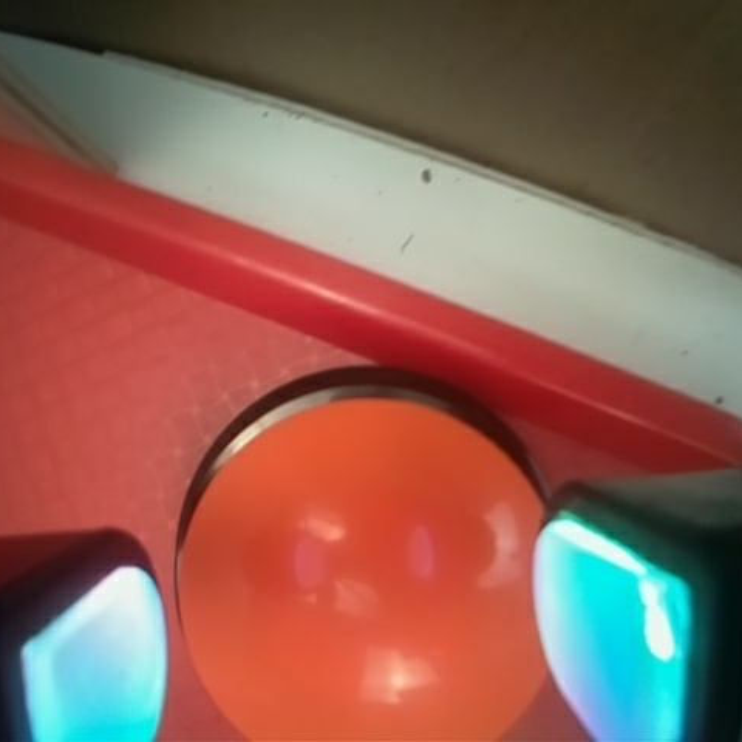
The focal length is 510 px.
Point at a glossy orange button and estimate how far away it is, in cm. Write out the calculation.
Location: (356, 597)
Edge pixels: (178, 568), (530, 568)
Apparent span = 530 - 178 = 352 px
Real span ≈ 6.4 cm
Depth = focal length · real span / apparent span = 510 · 6.4 / 352 = 9.3 cm
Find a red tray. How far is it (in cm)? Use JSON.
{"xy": [22, 387], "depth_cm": 13.5}
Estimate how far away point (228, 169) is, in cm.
14.2
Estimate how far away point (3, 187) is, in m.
0.126
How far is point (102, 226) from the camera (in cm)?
12.6
